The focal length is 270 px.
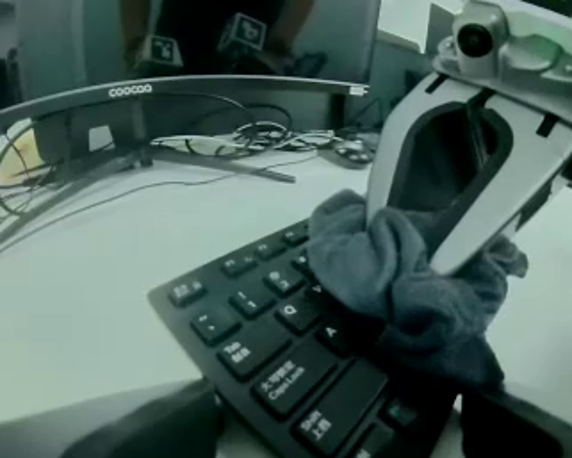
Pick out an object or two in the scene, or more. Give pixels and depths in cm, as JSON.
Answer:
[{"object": "keyboard", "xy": [278, 353], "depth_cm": 9.6}]

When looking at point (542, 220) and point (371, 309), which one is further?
point (542, 220)

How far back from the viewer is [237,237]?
0.716 ft

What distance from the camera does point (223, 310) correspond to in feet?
0.365

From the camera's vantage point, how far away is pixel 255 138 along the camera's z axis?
1.603 ft

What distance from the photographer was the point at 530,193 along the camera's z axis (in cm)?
9.1

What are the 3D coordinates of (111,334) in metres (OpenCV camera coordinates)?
(-0.098, 0.055, 0.134)

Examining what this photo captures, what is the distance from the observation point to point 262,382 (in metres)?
0.086

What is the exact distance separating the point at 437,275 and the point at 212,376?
9.9 cm

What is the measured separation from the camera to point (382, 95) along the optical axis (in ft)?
1.923

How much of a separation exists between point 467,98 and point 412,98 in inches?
1.28

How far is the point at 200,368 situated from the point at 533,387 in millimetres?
158

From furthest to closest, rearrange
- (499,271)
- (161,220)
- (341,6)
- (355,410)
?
(341,6) → (161,220) → (499,271) → (355,410)

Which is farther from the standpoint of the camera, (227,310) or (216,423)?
(227,310)

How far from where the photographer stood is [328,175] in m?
0.358

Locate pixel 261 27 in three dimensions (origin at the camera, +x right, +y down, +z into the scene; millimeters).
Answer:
(-38, -237, 286)

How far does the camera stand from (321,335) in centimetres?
10.1

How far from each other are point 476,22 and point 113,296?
0.265 meters
